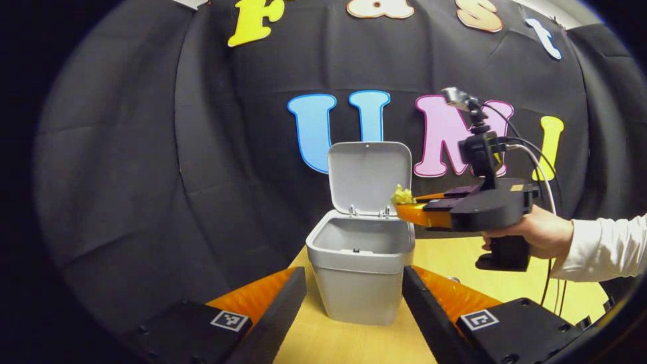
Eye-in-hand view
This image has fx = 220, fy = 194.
In the depth comparison of the spot at pixel (173, 170) and the lid located at (369, 177), the closer one is the lid located at (369, 177).
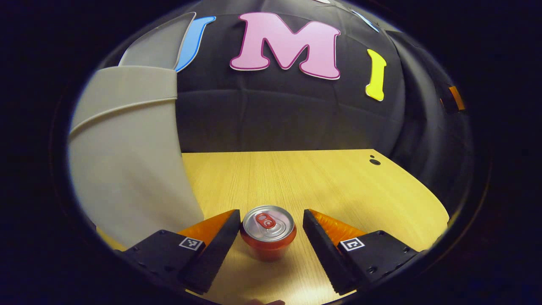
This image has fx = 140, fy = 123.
In the depth comparison of the spot at pixel (259, 88) and the spot at pixel (286, 123), the closer one is the spot at pixel (259, 88).
